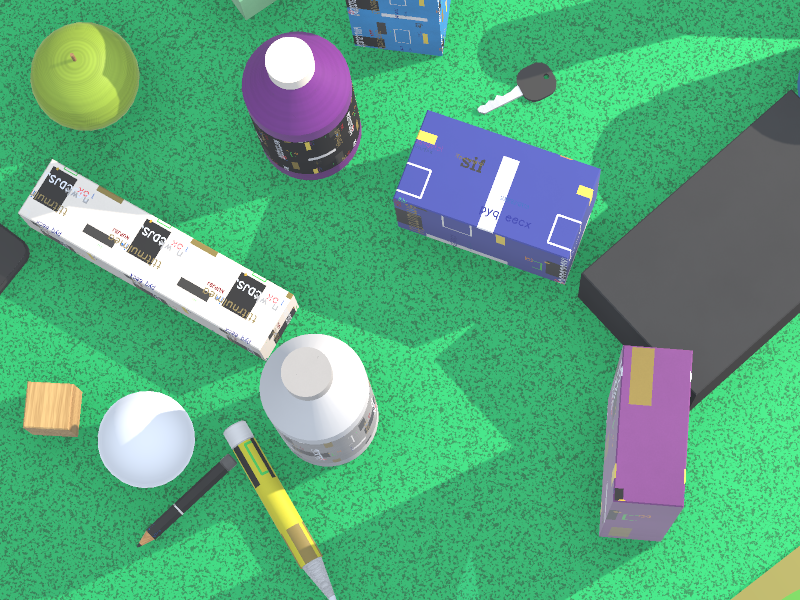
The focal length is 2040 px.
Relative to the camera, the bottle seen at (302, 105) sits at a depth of 1.28 m.
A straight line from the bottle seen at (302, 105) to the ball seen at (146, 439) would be 0.23 m long.
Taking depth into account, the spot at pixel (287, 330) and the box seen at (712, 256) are 0.29 m apart.
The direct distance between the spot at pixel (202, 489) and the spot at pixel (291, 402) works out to 0.15 m.
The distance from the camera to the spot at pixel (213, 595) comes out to 1.33 m.
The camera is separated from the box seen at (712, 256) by 1.30 m.
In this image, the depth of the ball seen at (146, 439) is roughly 1.30 m.
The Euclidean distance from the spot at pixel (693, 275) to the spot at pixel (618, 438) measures 0.17 m.
